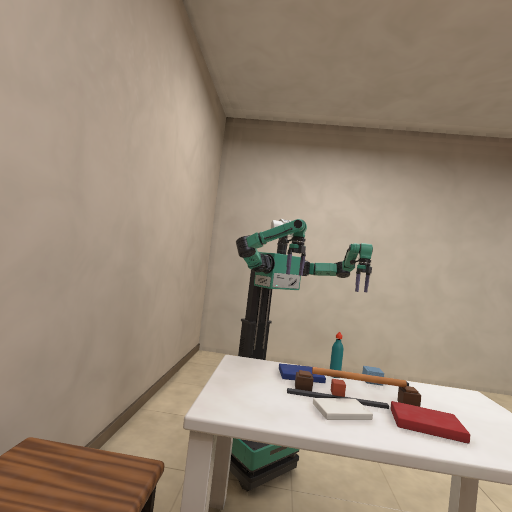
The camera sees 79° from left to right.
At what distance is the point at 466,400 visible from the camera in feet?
4.580

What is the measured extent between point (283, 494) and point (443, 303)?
3.213m

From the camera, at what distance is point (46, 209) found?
1.290 m

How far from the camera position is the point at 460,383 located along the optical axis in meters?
3.853

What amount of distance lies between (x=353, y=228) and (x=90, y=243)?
127.92 inches

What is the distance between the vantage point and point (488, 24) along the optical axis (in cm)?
227.7

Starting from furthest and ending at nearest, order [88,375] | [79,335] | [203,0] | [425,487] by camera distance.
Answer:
1. [203,0]
2. [425,487]
3. [88,375]
4. [79,335]

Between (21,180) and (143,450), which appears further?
(143,450)

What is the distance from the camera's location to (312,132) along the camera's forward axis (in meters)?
4.126

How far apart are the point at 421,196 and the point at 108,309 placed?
3849 millimetres

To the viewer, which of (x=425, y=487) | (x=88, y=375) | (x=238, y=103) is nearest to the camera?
(x=88, y=375)

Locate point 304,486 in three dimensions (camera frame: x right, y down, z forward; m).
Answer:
(0.280, 1.330, 1.779)

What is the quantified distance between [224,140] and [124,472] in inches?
154.83

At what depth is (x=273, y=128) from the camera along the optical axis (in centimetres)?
417.4

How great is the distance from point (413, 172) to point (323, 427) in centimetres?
386.7

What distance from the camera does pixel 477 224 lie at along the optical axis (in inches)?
153.64

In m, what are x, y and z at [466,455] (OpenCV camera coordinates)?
(0.639, 0.606, 0.936)

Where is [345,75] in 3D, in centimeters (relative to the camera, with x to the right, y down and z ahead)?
(88.7, -178.9, 305.4)

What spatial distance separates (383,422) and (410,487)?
4.080ft

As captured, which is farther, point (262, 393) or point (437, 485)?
point (437, 485)

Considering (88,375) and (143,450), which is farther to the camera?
(143,450)

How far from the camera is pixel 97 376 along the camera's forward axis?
181.4 centimetres

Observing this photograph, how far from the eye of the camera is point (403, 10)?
2.244 meters
